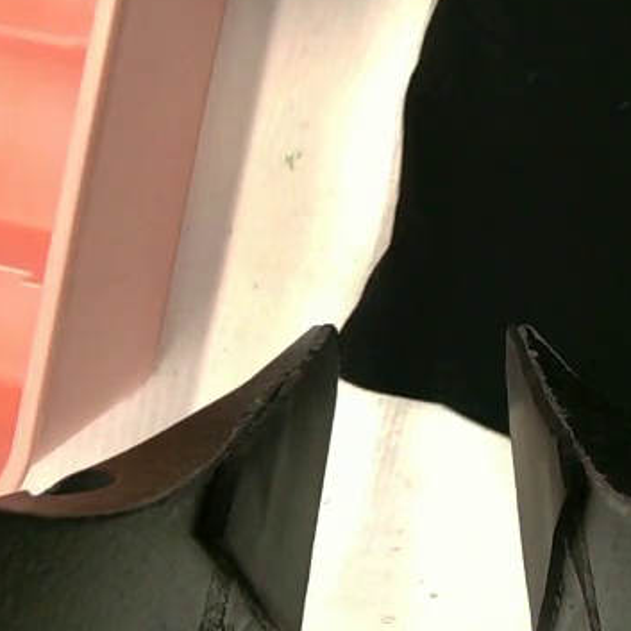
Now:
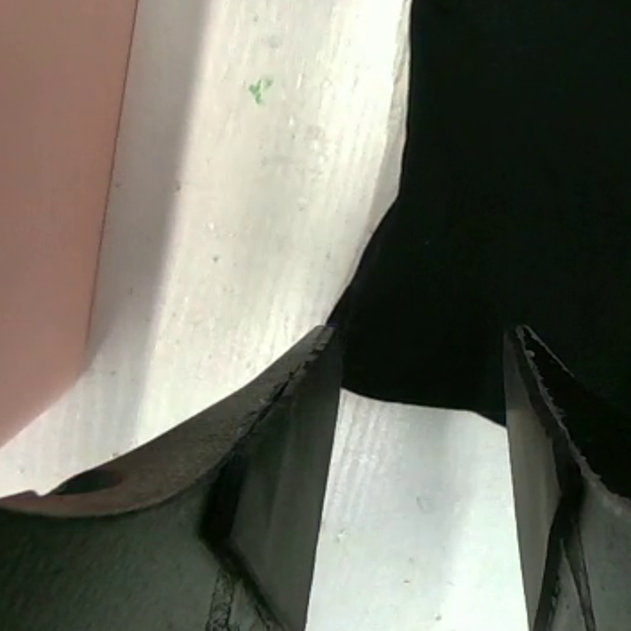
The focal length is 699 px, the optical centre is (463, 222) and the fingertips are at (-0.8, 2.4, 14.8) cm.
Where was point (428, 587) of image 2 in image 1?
[414, 554]
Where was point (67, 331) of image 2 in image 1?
[141, 341]
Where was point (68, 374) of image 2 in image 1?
[140, 374]
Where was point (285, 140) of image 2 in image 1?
[310, 198]
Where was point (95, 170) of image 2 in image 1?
[170, 218]
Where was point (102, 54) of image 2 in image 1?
[181, 136]
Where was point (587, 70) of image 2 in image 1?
[536, 147]
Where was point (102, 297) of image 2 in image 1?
[170, 315]
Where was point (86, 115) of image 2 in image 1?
[168, 179]
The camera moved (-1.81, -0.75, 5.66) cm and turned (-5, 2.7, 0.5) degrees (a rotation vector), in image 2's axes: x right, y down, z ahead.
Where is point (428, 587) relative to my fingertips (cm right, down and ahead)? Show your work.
In image 1: (414, 554)
Lens distortion: small
Without the rotation = (414, 554) rotated by (5, -2.7, -0.5) degrees = (386, 484)
Parallax in y = 484 − 587 = -103 px
Pixels from centre = 484 − 222 = 262 px
Depth = (focal length × move down − pixels from centre × move ahead) ÷ parallax = (699 × (-0.75) − 262 × 5.66) ÷ (-103) = (-524.25 − 1482.92) ÷ (-103) = -2007.17 ÷ (-103) = 19.5 cm
Right of the camera = (x − centre x) × depth ÷ focal length = (428 − 463) × 19.5 ÷ 699 = -1.0 cm
Down from the camera = (y − centre y) × depth ÷ focal length = (587 − 222) × 19.5 ÷ 699 = 10.2 cm
Offset = (right, down, depth) − fingertips = (-1.0, 10.2, 19.5) − (-0.8, 2.4, 14.8) = (-0.2, 7.8, 4.7) cm
If I closed now, would that point be between the fingertips? no
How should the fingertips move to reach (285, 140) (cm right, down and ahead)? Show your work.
In image 1: (310, 198)
Lens distortion: small, but there's too little parallax to triangulate reliably
Depth by eye ≈ 18.0 cm
Right of the camera = (x − centre x) × depth ÷ focal length = (285 − 463) × 18.0 ÷ 699 = -4.6 cm
Down from the camera = (y − centre y) × depth ÷ focal length = (140 − 222) × 18.0 ÷ 699 = -2.1 cm
Offset = (right, down, depth) − fingertips = (-4.6, -2.1, 18.0) − (-0.8, 2.4, 14.8) = (-3.8, -4.5, 3.2) cm
If I closed now, would that point be between the fingertips? no
